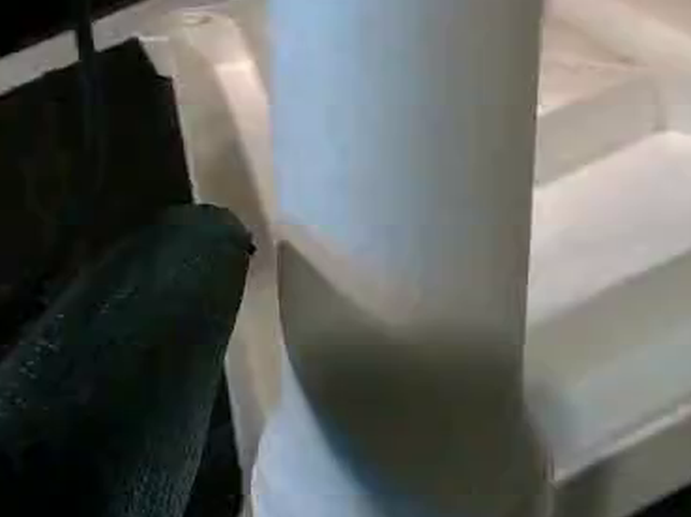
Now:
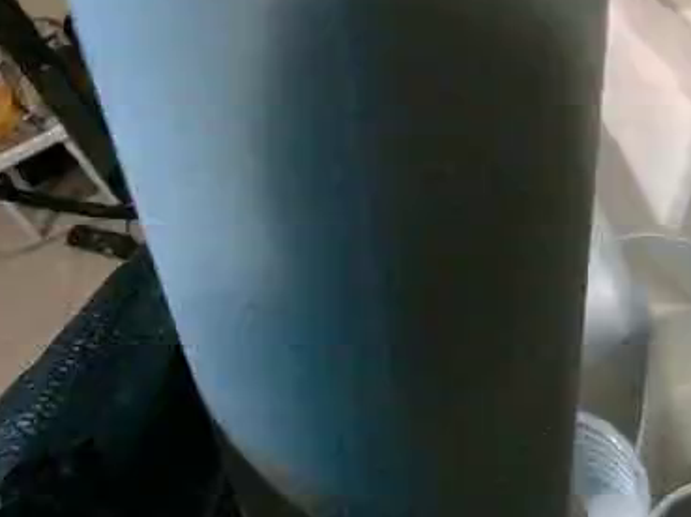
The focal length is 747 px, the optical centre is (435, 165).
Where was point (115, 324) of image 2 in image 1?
on the gripper
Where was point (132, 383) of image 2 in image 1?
on the gripper
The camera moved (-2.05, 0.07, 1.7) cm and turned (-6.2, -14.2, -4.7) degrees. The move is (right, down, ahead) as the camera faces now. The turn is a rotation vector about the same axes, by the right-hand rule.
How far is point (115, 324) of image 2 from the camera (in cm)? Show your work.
In image 1: it moves with the camera, so can't triangulate
Estimated depth ≈ 7.1 cm
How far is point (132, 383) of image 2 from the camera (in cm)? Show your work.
In image 1: it moves with the camera, so can't triangulate
Estimated depth ≈ 6.7 cm
